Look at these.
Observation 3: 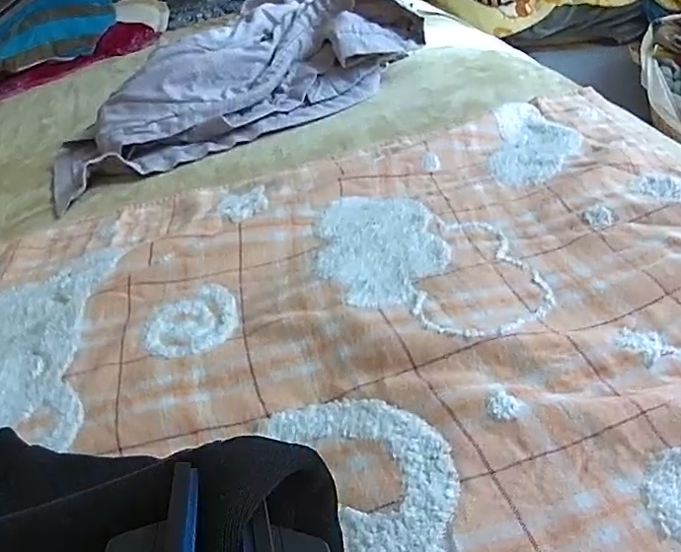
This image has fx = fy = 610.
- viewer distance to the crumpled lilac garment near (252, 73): 27.7 inches
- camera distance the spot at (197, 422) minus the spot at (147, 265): -5.4 inches
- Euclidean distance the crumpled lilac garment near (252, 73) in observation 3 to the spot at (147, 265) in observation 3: 14.0 inches
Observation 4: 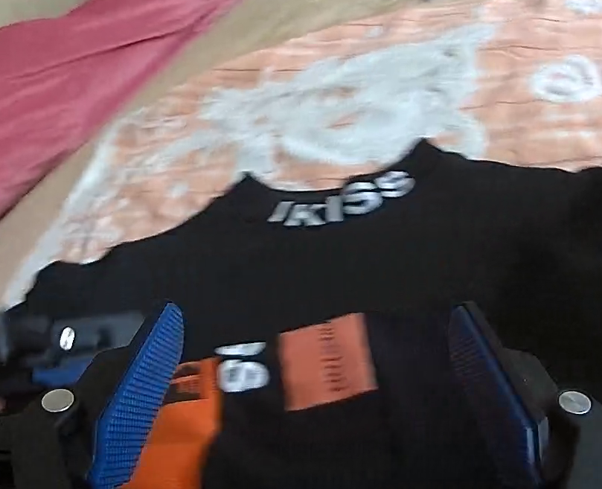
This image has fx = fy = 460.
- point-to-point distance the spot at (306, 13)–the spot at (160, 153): 15.8 inches
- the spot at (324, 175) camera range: 13.6 inches
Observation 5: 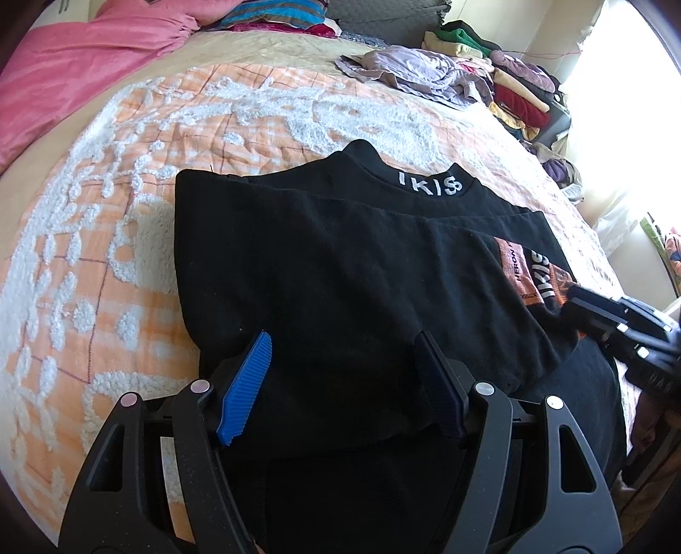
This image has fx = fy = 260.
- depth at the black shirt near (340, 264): 5.2 inches
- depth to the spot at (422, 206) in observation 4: 10.1 inches
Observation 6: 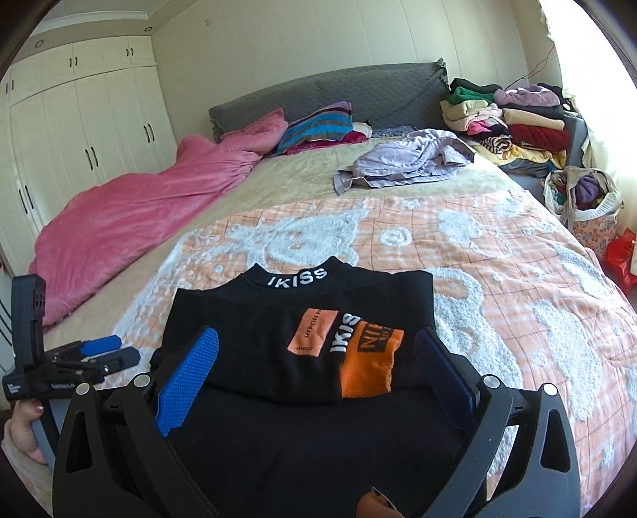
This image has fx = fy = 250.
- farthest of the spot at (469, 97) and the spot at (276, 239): the spot at (469, 97)
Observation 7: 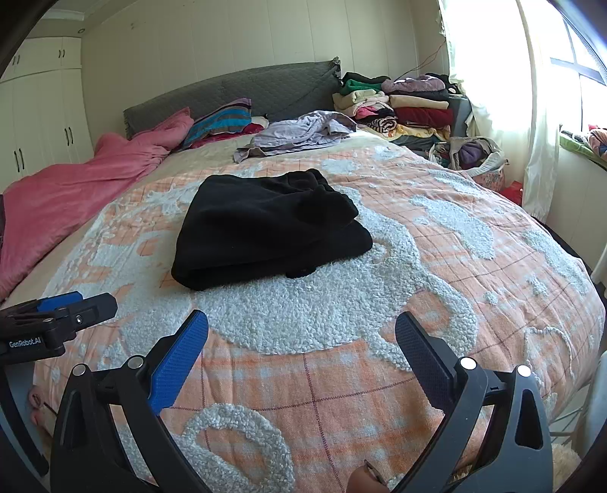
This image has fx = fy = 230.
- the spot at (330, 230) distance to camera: 8.5 inches
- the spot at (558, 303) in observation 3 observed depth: 13.0 inches
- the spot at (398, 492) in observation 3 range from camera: 9.7 inches
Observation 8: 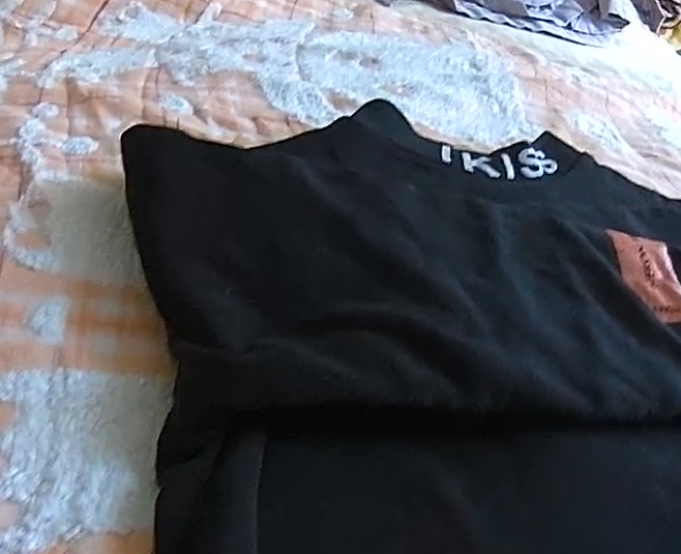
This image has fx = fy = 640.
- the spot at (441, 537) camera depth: 6.8 inches
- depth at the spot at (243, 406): 7.2 inches
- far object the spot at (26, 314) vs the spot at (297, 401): the spot at (26, 314)
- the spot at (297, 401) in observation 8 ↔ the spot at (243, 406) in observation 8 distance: 0.6 inches
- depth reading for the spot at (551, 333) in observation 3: 12.2 inches
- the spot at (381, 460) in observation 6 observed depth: 5.8 inches
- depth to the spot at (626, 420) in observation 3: 9.9 inches
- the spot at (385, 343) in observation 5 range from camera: 4.5 inches
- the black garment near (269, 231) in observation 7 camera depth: 8.2 inches
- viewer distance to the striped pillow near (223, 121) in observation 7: 59.5 inches
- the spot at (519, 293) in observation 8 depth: 10.2 inches
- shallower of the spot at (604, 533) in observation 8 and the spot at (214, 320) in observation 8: the spot at (604, 533) in observation 8
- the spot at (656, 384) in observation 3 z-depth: 10.5 inches
